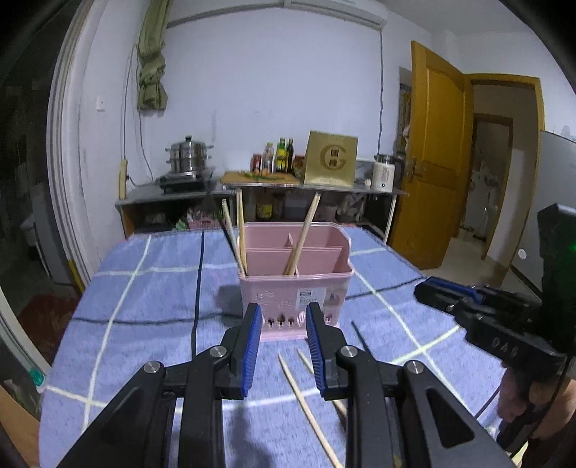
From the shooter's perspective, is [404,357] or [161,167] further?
[161,167]

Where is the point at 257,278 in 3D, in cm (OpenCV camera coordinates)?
(-3.2, 3.1, 25.3)

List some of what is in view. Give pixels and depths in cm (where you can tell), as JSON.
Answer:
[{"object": "pink utensil caddy", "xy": [295, 268], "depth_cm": 28.7}, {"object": "black cable", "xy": [196, 306]}, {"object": "blue checked cloth", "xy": [144, 288], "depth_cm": 36.9}]

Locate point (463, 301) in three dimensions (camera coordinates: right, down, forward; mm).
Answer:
(128, 36, 118)

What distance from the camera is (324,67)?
121.4 centimetres

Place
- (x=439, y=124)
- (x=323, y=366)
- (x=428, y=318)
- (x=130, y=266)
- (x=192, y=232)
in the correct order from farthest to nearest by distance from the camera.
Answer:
(x=439, y=124), (x=192, y=232), (x=130, y=266), (x=428, y=318), (x=323, y=366)

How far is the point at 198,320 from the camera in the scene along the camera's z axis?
1.037 feet

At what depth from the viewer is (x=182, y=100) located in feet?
3.894

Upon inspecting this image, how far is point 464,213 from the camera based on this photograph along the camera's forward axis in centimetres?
263.5

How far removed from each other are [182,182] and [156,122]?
70.4cm

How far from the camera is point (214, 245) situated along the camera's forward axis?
53.1cm

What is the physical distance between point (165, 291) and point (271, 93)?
1.516 metres

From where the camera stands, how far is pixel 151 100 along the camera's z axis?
1.049 m

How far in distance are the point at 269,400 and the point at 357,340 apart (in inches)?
6.24

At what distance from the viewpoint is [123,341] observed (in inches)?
9.90

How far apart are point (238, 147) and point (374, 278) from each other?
138.2cm

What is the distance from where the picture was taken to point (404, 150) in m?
1.554

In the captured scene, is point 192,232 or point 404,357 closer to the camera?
point 404,357
